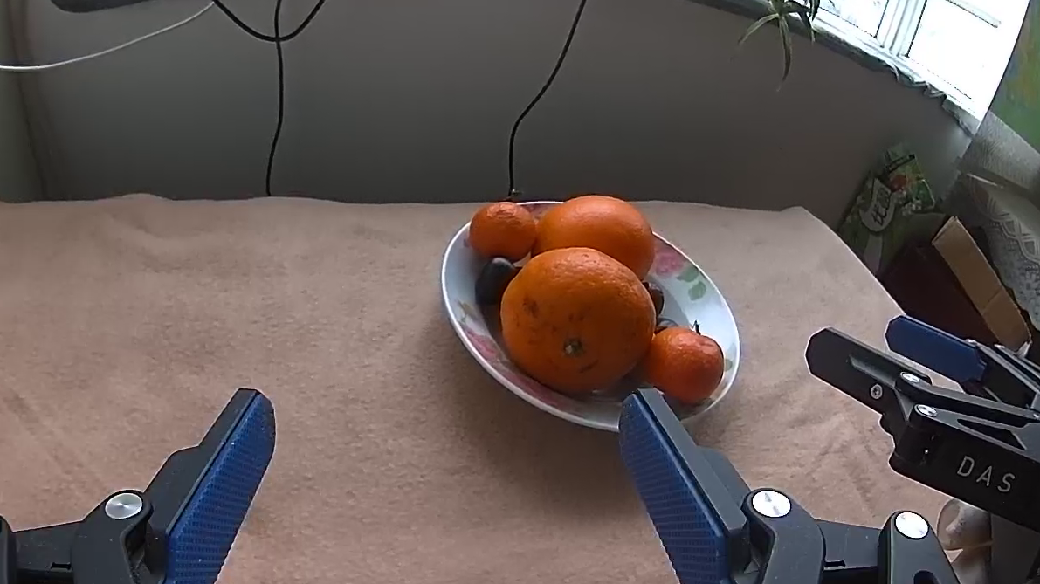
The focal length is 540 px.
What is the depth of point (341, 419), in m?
0.24
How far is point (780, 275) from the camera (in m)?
0.39
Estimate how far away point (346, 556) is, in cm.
18.7
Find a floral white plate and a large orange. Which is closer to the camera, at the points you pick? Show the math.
Floral white plate: pixel (692, 299), depth: about 31.3 cm
Large orange: pixel (576, 316), depth: about 22.8 cm
Depths: 22.8 < 31.3
Closer to the camera: large orange
